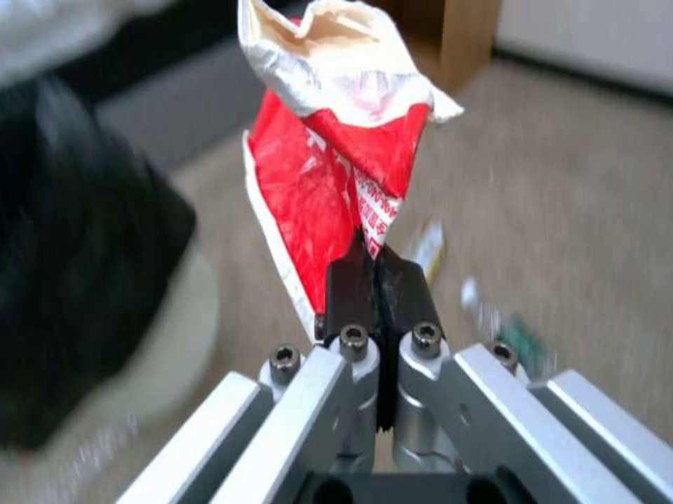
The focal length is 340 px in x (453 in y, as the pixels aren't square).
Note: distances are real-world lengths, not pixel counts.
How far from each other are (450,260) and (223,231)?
0.546 m

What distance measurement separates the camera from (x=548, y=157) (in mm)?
917

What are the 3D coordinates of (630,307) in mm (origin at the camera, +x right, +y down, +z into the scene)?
(555, 78, 638)

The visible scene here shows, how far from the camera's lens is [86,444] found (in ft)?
1.887

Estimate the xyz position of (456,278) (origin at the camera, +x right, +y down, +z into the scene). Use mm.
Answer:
(251, 40, 712)

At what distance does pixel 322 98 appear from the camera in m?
0.128

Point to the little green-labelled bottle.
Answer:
(514, 335)

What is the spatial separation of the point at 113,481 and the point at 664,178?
1.266m

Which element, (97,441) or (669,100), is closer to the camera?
(97,441)

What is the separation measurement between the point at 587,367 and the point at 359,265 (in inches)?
25.16

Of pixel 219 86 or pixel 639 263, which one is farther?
pixel 219 86

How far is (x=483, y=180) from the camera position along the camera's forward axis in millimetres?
887

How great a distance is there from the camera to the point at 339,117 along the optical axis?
0.126 m

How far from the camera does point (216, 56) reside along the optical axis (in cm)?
95.7

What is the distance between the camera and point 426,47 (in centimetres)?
112.1

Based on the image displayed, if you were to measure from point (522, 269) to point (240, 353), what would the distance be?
588mm

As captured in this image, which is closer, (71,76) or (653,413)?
(653,413)

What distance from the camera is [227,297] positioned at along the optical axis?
2.396 feet
